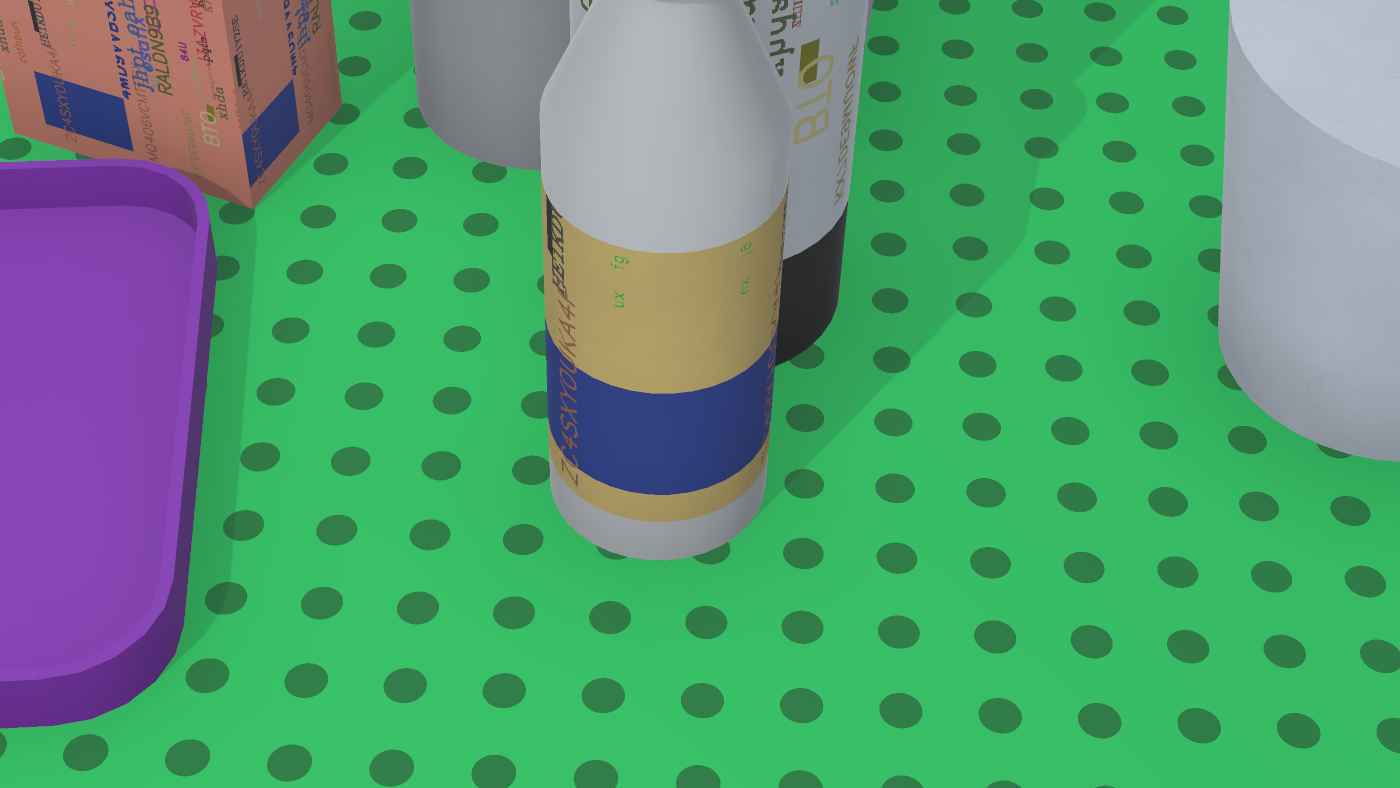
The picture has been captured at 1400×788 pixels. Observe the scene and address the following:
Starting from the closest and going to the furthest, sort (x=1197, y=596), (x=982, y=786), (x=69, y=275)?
(x=982, y=786), (x=1197, y=596), (x=69, y=275)

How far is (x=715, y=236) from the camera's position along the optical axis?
1.623ft

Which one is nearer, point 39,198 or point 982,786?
point 982,786

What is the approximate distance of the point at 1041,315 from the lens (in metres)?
0.64

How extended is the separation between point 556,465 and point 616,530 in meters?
0.02

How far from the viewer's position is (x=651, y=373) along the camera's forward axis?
0.52 metres

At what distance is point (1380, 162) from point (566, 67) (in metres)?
0.19

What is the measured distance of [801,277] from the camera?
602 mm

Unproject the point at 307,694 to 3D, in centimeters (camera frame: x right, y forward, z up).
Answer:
(-9.4, 53.9, -7.2)

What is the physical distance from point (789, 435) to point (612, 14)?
16.4 centimetres

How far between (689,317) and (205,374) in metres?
0.17

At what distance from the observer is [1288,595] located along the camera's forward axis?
56.9 cm

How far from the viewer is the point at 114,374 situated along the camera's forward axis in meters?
0.61

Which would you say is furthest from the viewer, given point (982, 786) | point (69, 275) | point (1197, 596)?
point (69, 275)

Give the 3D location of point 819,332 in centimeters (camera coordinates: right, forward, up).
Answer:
(3.3, 62.7, 1.7)

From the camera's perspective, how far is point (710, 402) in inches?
20.98

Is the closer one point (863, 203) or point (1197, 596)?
point (1197, 596)

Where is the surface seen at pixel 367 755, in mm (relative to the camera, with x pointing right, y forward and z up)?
(-78, 527, -85)

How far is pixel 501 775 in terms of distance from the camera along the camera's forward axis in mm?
524

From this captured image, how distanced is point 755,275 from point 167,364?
0.19 m

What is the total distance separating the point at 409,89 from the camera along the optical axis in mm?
701

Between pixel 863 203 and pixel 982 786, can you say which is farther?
pixel 863 203

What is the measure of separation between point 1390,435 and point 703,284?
8.08 inches
